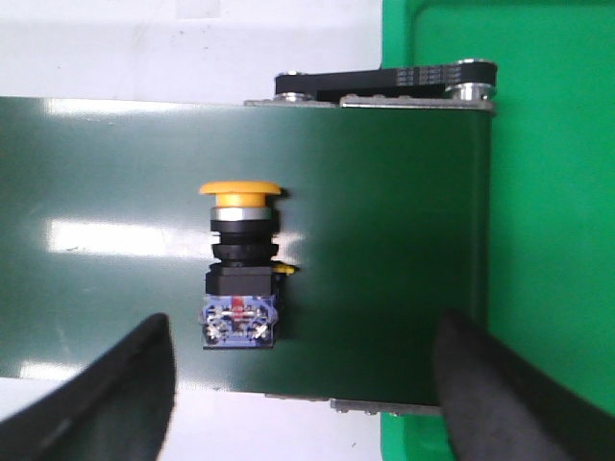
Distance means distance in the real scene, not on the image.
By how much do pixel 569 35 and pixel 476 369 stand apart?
29.4 centimetres

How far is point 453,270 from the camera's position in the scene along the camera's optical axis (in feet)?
0.787

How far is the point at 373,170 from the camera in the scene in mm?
244

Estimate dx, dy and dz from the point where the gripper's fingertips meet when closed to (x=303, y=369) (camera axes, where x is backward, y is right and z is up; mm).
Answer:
(-123, -4, -44)

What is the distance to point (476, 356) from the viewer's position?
0.103 m

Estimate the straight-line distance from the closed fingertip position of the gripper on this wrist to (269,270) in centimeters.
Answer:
10.1

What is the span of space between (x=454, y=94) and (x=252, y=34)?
14.9 cm

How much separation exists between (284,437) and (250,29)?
271 millimetres

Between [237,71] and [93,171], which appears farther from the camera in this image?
[237,71]

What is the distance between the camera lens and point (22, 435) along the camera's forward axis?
0.067 meters

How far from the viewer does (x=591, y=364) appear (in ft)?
0.977

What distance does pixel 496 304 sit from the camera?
0.302m

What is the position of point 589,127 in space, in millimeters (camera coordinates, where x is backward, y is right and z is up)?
(-311, 186, 60)

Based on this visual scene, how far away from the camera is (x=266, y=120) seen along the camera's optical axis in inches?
9.75

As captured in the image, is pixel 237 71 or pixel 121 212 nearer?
pixel 121 212

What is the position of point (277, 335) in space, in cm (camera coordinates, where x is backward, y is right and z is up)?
(-24.1, -1.4, -5.9)

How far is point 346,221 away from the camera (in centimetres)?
24.3

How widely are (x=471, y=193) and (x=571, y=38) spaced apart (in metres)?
0.156

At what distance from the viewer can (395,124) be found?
0.244 meters

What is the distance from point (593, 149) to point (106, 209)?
30.0cm

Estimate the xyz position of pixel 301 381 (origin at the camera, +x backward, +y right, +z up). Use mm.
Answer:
(-239, -2, -82)

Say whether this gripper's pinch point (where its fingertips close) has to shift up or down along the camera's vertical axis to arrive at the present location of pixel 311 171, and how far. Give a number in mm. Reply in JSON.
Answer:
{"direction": "up", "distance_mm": 57}

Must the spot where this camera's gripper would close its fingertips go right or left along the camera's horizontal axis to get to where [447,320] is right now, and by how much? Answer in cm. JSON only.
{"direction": "right", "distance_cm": 3.9}

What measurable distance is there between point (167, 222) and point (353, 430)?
179mm
